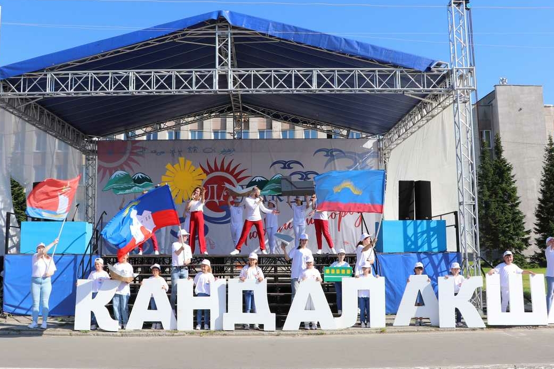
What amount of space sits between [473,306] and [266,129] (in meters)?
30.0

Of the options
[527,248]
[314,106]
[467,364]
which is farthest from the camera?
[527,248]

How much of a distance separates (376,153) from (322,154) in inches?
82.0

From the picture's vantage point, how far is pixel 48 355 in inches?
343

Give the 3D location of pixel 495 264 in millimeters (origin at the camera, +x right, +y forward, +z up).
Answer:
(15064, 40543, -5522)

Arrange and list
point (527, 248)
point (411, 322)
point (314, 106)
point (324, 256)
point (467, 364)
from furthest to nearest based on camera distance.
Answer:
point (527, 248)
point (314, 106)
point (324, 256)
point (411, 322)
point (467, 364)

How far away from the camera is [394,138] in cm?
2152

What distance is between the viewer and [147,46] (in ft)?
47.6

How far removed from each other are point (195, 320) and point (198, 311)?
118 centimetres

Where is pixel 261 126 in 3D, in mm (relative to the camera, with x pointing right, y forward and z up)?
(-1115, 41946, 4191)

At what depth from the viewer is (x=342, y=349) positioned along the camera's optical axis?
9.29 metres

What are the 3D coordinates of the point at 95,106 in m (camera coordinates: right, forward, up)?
(-5.88, 18.79, 2.53)

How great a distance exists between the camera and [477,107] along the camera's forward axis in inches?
1839

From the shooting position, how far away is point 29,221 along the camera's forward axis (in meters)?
13.8

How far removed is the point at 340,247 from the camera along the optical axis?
21.8 m

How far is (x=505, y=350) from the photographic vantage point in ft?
29.5

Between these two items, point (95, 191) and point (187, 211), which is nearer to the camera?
point (187, 211)

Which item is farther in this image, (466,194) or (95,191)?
(95,191)

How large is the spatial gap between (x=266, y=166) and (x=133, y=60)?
7879 mm

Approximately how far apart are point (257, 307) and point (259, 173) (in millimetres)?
10925

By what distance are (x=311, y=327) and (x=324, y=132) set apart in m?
13.0

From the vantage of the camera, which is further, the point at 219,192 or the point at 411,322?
the point at 219,192

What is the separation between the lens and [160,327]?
38.3ft
